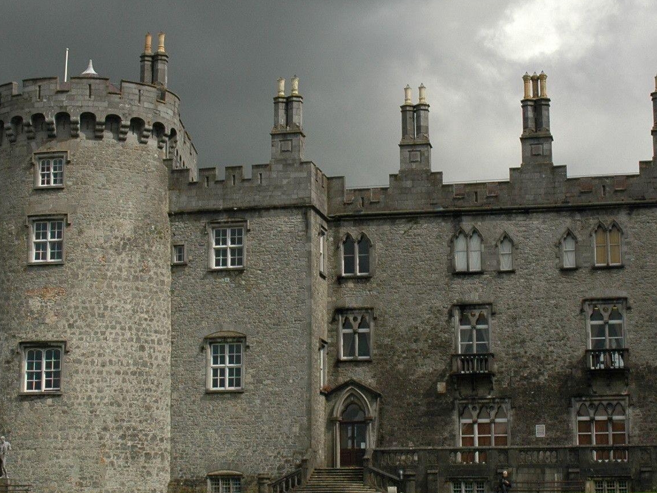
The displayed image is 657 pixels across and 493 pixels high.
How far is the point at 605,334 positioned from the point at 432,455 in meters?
7.86

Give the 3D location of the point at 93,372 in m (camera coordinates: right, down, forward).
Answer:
(-7.70, 4.14, 41.44)

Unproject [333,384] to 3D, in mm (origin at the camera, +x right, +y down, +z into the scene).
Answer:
(174, 4862, 44521)

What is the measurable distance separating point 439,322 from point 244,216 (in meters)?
7.82

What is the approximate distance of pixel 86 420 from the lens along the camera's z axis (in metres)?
41.0

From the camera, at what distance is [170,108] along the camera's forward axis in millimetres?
44830

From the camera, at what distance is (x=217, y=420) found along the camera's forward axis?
43075 millimetres

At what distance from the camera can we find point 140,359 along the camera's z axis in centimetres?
4258

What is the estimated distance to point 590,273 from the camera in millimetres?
43695

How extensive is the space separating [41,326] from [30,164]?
571 cm

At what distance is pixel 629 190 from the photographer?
43.8 metres

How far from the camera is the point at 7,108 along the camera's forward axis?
4358 cm

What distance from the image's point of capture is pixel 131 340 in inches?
1671

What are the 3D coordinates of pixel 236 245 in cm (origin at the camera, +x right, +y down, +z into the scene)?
(-324, -3, 4432)

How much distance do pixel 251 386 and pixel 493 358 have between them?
8424mm

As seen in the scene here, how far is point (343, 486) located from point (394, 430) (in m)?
4.30

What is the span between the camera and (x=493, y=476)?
3961cm

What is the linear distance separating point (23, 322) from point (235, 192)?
859 centimetres
